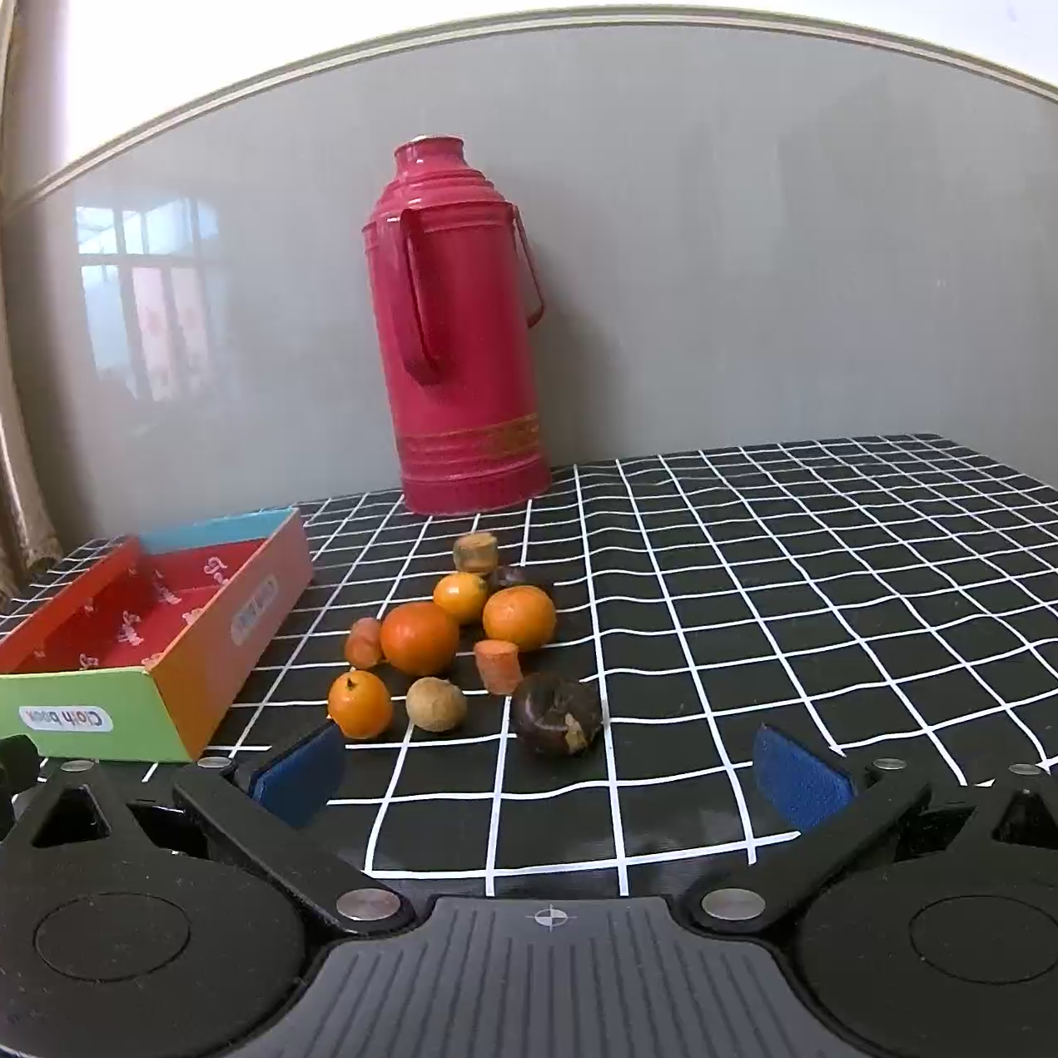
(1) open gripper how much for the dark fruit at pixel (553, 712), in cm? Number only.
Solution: 3.9
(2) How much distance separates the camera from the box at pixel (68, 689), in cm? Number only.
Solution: 24.1
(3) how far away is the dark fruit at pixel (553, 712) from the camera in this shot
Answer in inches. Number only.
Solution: 9.9
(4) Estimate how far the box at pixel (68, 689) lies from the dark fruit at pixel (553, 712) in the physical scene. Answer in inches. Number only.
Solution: 9.6
